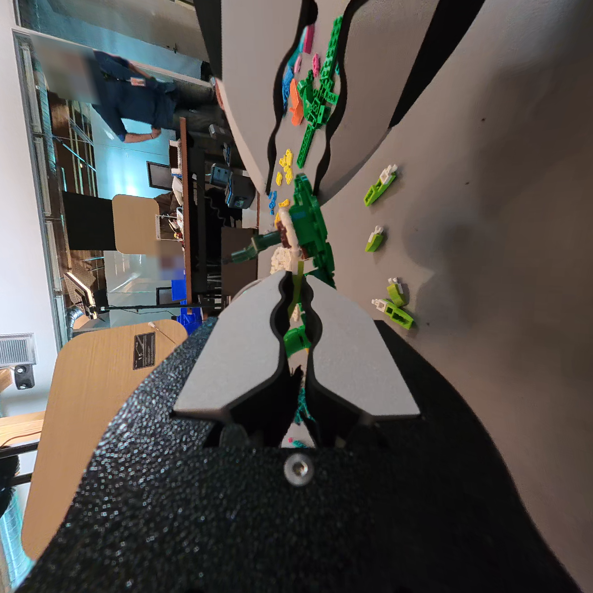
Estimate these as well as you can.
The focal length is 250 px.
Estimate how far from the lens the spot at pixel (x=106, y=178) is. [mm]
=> Approx. 3245 mm
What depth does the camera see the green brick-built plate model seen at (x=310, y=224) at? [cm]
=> Approx. 13.1 cm
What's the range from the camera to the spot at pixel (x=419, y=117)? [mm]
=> Approx. 169 mm
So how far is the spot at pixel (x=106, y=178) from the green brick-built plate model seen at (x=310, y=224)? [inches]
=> Approx. 167.8 in
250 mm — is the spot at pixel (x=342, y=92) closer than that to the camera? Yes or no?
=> Yes
